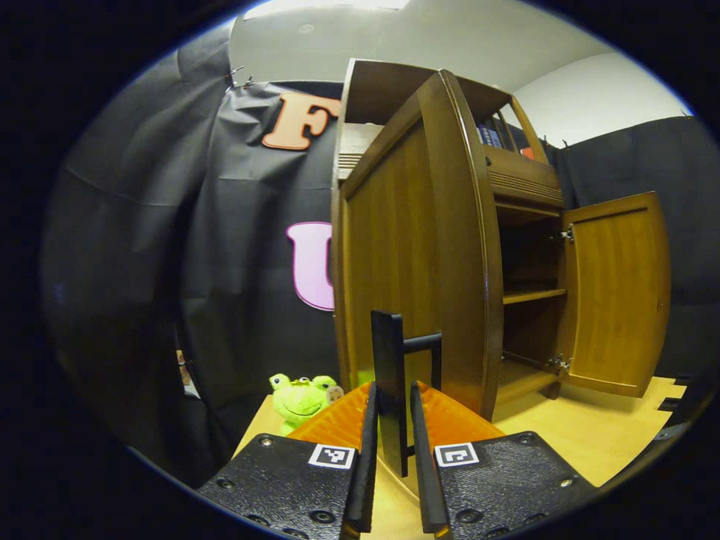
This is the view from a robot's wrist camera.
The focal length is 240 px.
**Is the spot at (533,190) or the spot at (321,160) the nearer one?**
spot at (533,190)

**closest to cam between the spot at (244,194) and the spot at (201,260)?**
spot at (201,260)

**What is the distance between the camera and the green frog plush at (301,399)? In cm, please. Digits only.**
38.7

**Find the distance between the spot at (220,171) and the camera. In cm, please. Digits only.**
54.4

